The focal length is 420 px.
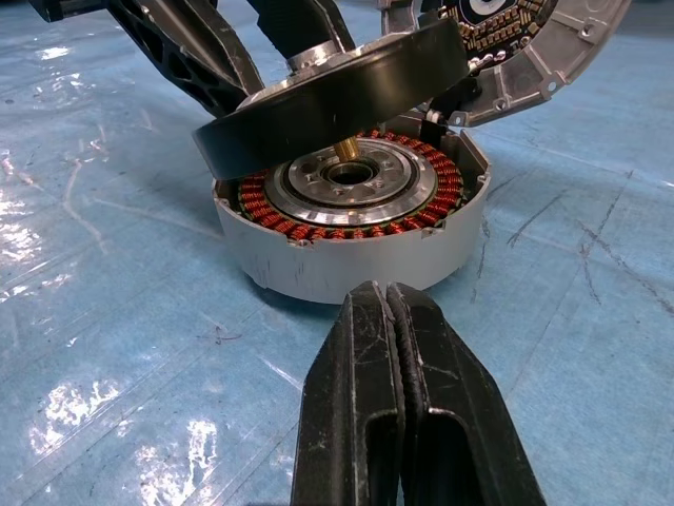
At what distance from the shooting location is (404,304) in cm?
8.4

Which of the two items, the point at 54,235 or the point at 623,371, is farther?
the point at 54,235

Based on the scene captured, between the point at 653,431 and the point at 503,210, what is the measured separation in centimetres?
9.4

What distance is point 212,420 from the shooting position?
112 millimetres

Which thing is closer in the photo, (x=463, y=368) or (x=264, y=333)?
(x=463, y=368)

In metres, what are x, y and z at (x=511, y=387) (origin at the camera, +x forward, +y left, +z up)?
(0.112, -0.048, -0.035)

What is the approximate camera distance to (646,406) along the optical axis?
10.6 centimetres

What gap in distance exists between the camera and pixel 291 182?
142 millimetres

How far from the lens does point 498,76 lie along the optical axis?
0.474 feet

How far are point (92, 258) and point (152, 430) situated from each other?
0.084m

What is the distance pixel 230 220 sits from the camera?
4.93 inches

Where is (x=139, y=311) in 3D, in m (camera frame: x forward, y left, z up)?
(0.141, 0.066, -0.018)

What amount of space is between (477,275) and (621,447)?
62 millimetres

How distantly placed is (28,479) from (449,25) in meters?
0.153

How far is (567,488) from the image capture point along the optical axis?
0.305ft

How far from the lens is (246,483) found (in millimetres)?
100

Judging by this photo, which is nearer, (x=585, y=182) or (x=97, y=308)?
(x=97, y=308)

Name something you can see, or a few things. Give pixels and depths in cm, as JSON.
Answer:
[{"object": "motor housing", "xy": [353, 216], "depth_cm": 12.7}]
